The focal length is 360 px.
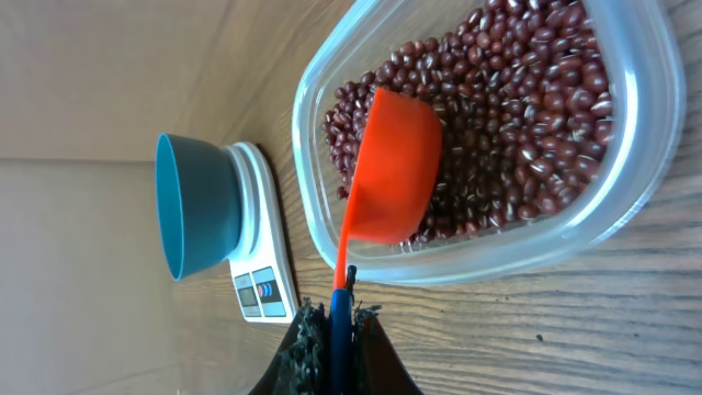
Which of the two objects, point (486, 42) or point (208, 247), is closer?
point (486, 42)

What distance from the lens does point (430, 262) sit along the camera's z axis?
13.3 cm

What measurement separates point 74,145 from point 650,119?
1082mm

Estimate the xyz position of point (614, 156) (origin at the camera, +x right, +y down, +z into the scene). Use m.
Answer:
(0.061, -0.009, 0.081)

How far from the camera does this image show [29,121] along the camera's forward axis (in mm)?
721

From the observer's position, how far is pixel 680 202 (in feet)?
0.417

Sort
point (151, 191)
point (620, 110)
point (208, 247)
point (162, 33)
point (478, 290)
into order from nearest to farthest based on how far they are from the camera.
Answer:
point (620, 110) < point (478, 290) < point (208, 247) < point (162, 33) < point (151, 191)

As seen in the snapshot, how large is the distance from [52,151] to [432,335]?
1.050 meters

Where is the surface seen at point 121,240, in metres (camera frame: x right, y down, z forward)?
(-0.666, 0.131, 1.037)

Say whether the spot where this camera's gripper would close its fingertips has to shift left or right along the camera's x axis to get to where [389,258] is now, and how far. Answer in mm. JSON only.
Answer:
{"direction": "right", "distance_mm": 18}

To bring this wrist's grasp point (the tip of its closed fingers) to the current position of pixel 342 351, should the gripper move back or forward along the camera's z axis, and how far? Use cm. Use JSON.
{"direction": "back", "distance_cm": 2.0}

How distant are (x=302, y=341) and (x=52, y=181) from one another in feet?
3.906

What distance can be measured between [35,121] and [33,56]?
24.7cm

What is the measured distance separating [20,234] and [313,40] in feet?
3.360

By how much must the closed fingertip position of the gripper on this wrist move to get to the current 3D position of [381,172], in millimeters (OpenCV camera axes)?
(12, -43, 29)

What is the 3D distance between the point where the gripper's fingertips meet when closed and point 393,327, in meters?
0.176

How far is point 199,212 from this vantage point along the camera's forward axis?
0.342 metres

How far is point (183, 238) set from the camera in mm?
339

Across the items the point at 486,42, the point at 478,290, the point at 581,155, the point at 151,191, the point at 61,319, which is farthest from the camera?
the point at 151,191

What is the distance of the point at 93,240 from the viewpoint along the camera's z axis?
0.997 m

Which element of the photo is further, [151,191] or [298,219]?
[151,191]

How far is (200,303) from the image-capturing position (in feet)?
2.479

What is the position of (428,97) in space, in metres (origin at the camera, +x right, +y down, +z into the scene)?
(0.038, -0.047, 0.169)

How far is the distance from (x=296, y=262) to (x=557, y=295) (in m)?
0.263

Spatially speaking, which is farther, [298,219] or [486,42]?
[298,219]

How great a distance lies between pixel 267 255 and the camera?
15.11 inches

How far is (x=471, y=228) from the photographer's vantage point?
0.524ft
